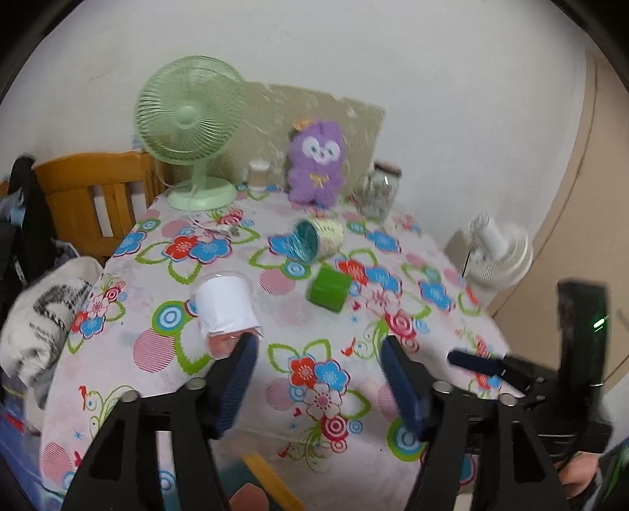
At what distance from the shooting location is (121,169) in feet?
1.50

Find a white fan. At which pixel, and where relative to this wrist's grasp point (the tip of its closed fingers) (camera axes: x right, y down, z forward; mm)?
(497, 251), offset (639, -114, 545)

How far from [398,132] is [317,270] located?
19.81 inches

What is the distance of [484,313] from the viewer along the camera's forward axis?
40.5 centimetres

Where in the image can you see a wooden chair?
[85,171]

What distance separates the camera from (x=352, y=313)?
1.115ft

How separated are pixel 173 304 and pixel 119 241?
1.911 ft

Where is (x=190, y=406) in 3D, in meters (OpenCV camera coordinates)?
(-0.041, 0.042, 0.062)

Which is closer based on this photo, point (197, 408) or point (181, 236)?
point (197, 408)

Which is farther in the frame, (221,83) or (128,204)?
(128,204)

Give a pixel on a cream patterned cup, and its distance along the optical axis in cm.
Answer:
(317, 243), 37.9 cm

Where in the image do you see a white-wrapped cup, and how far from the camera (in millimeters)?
(226, 309), 222 millimeters

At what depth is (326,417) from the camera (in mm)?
219

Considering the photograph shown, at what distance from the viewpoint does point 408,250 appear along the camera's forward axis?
520 mm

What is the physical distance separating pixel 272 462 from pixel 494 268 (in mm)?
869

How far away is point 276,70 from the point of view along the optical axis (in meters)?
0.43

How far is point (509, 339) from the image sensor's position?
1036 millimetres

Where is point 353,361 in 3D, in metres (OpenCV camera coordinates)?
(0.045, 0.106, 0.279)

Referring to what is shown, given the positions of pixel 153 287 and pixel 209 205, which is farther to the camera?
pixel 209 205

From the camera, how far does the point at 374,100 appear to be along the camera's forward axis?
51.4 centimetres

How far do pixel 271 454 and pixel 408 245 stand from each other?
19.73 inches
